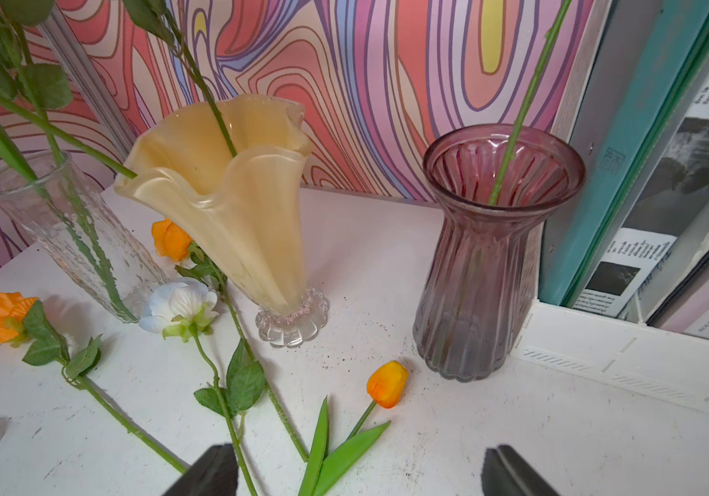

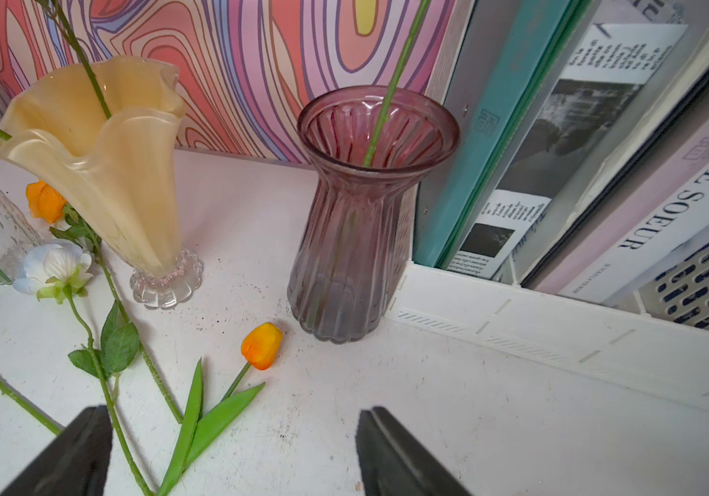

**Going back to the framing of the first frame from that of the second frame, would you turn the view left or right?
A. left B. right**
A

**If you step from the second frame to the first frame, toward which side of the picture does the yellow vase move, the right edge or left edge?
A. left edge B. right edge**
B

